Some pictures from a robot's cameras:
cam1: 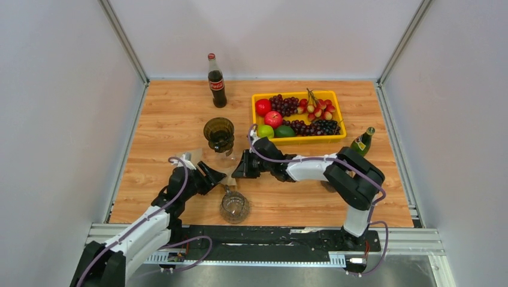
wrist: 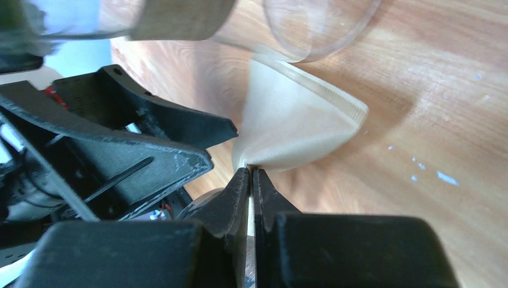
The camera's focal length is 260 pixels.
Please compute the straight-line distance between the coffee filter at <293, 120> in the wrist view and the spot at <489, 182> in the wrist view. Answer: 10.2cm
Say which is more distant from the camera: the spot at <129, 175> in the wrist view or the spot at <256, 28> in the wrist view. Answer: the spot at <256, 28> in the wrist view
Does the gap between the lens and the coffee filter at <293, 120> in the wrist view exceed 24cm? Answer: no
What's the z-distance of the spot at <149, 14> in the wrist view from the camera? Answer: 7.4cm
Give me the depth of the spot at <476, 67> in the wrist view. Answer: 10.0cm
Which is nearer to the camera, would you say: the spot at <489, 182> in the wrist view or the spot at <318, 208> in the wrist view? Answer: the spot at <489, 182> in the wrist view
